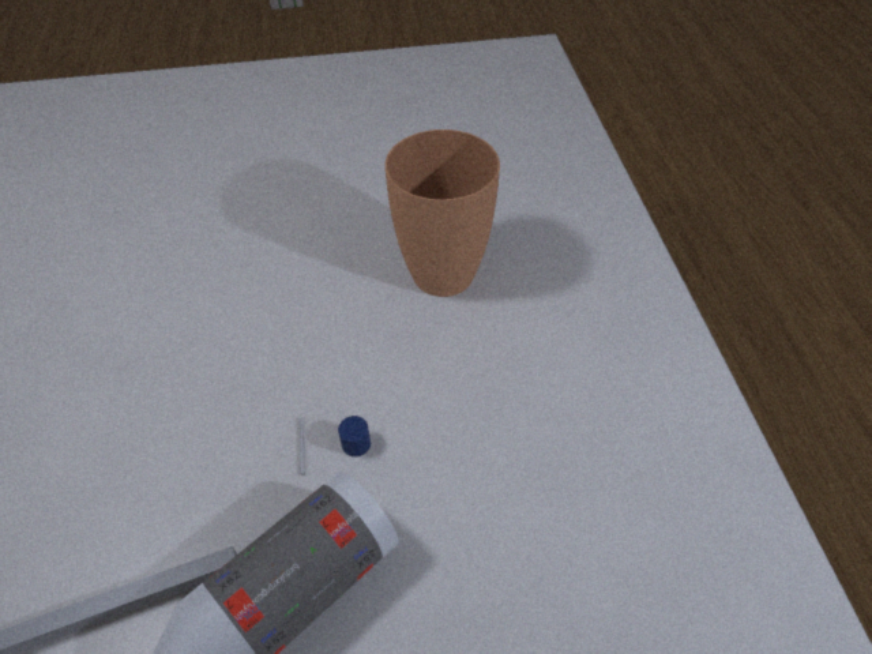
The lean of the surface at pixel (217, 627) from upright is 76 deg.
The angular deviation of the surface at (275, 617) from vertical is 41 deg.
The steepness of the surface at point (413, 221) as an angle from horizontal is 87 deg.
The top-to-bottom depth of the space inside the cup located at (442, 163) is 13.2 centimetres.
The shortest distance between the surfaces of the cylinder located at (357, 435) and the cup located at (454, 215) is 15.5 centimetres.
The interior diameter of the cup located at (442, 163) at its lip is 9.5 centimetres.
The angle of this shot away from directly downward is 40 deg.
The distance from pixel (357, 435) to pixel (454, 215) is 19.7 centimetres.
